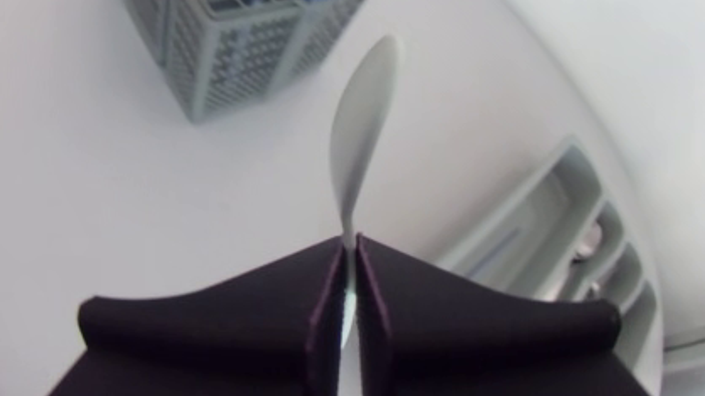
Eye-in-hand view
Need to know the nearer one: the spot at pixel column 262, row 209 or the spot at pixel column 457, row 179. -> the spot at pixel column 262, row 209
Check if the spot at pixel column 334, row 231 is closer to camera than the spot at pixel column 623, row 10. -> yes
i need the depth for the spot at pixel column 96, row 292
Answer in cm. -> 20.8 centimeters
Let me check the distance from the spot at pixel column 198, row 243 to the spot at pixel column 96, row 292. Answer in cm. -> 8.2 centimeters
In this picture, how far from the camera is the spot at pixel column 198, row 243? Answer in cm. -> 25.1 centimeters
